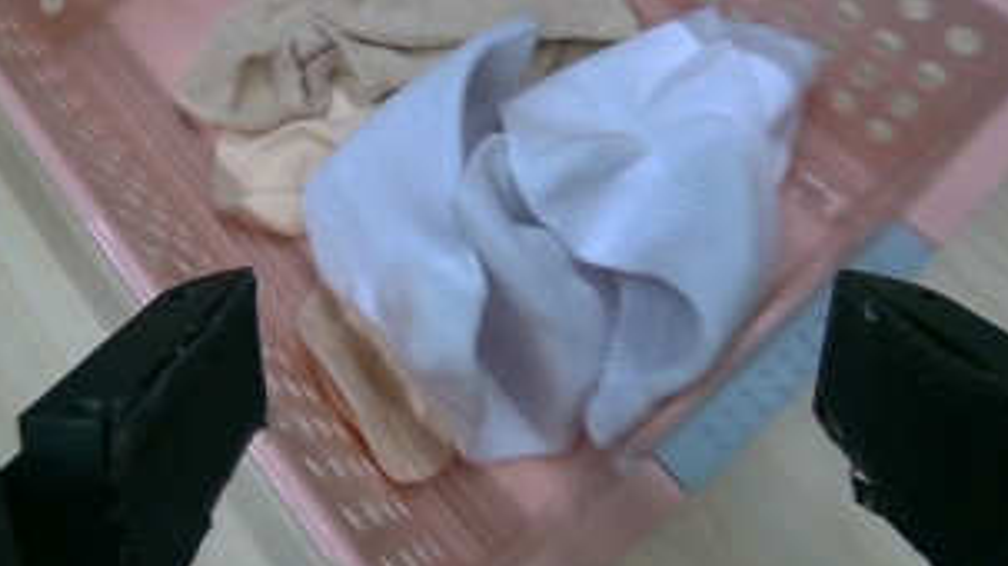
true width of the white cloth near column 543, row 231 (m) = 0.11
true length of the white cloth near column 543, row 231 (m) = 0.16
